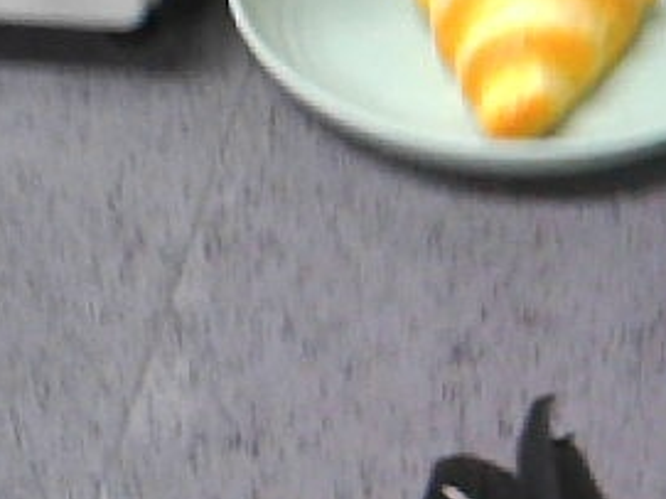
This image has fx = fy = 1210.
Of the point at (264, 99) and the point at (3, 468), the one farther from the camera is the point at (264, 99).
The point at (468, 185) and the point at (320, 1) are 0.098 m apart.
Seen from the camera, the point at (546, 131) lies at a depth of 0.373 m.
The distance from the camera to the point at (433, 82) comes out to 0.393 m.
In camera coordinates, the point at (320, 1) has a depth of 0.424 m.
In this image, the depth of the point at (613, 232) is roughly 0.351 m.
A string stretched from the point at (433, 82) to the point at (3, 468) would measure 0.174 m.
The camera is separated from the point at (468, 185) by 0.369 m.
